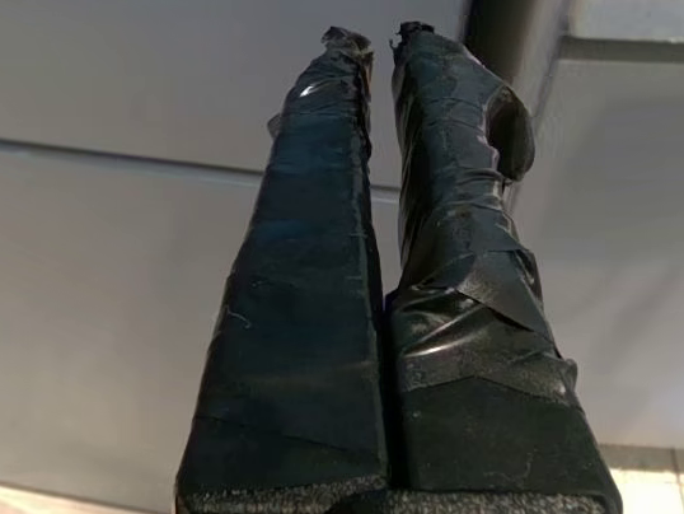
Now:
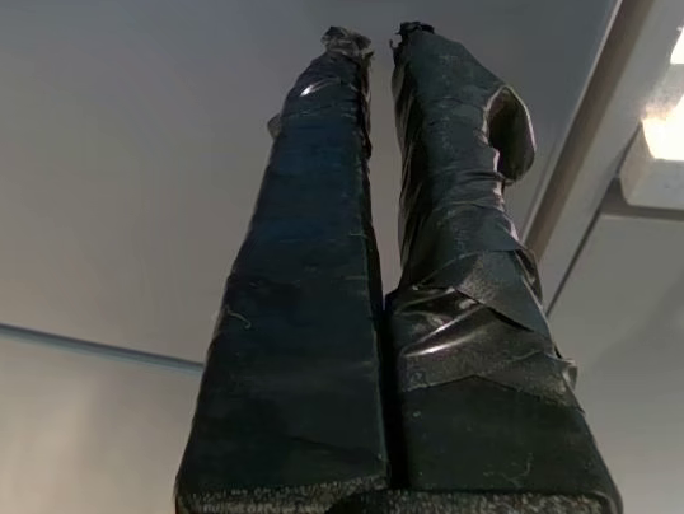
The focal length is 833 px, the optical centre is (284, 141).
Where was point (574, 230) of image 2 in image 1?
[535, 75]
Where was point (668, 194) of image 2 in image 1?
[607, 24]
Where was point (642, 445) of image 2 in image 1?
[621, 318]
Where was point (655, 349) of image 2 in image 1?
[619, 204]
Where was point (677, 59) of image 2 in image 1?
out of view
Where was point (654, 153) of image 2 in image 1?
out of view
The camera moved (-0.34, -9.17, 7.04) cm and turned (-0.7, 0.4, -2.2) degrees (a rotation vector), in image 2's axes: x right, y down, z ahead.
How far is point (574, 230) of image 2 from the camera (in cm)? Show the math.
In image 1: (535, 75)
Lens distortion: small
Without the rotation = (535, 75) rotated by (0.7, -0.4, 2.2) degrees = (531, 74)
Shift in y = 74 − 230 = -156 px
Pixels from centre = 74 − 141 = -67 px
Depth = (focal length × move down − pixels from centre × move ahead) / shift = (833 × (-9.17) − (-67) × 7.04) / (-156) = (-7638.61 − (-471.68)) / (-156) = -7166.93 / (-156) = 45.9 cm
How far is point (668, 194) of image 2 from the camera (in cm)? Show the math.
In image 1: (607, 24)
Lens distortion: small
Without the rotation = (607, 24) rotated by (0.7, -0.4, 2.2) degrees = (605, 26)
Shift in y = 26 − 194 = -168 px
Pixels from centre = 26 − 141 = -115 px
Depth = (focal length × move down − pixels from centre × move ahead) / shift = (833 × (-9.17) − (-115) × 7.04) / (-168) = (-7638.61 − (-809.6)) / (-168) = -6829.01 / (-168) = 40.6 cm
